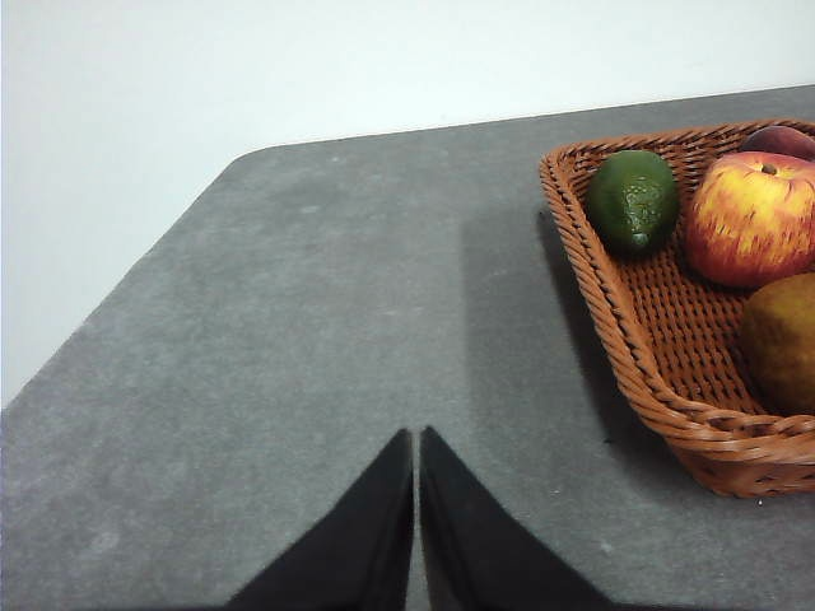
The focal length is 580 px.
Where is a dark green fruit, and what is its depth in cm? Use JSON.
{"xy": [634, 199], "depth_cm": 34.9}
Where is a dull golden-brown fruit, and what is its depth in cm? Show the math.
Position in the image: (782, 340)
Edges: (777, 280), (777, 407)
Apparent span = 407 - 280 = 127 px
True span ≈ 5.7 cm
Distance = focal length · true span / apparent span = 580 · 5.7 / 127 = 26.0 cm
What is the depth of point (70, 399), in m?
0.346
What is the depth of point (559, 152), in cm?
41.3
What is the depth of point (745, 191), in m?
0.297
